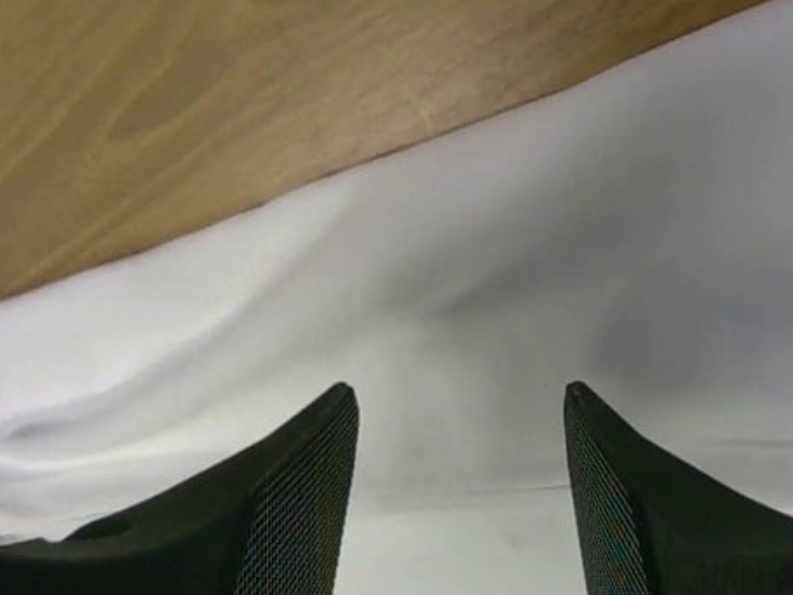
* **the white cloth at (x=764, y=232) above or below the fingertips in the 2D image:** above
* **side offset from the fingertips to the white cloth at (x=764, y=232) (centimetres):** right 6
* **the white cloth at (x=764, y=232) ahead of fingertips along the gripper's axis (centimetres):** 2
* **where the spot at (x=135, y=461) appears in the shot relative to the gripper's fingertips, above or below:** below
